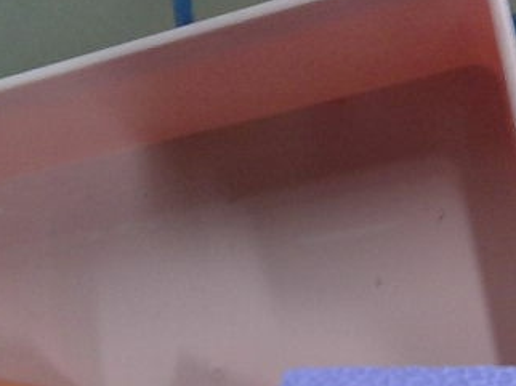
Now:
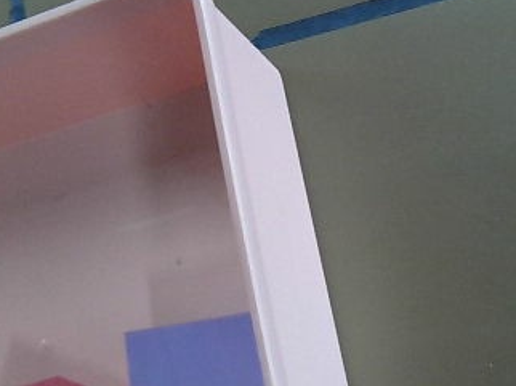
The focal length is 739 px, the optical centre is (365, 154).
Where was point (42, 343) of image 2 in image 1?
[212, 364]
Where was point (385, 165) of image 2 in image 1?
out of view
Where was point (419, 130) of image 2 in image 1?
out of view
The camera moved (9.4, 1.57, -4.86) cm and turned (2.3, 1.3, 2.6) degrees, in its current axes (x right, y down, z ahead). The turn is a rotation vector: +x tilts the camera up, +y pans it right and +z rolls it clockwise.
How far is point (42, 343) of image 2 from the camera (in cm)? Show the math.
In image 1: (212, 364)
Lens distortion: small
With the camera's turn undone = (212, 364) rotated by (-2.3, -1.3, -2.6) degrees = (203, 405)
Shift in x = 203 - 42 = 161 px
Pixels from centre = 203 - 365 = -162 px
Depth = (focal length * move right - pixels from centre * move ahead) / shift = (739 * 9.4 - (-162) * (-4.86)) / 161 = (6946.6 - 787.32) / 161 = 6159.28 / 161 = 38.3 cm
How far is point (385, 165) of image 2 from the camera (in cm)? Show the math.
In image 1: out of view, so can't triangulate
Depth: about 35.3 cm
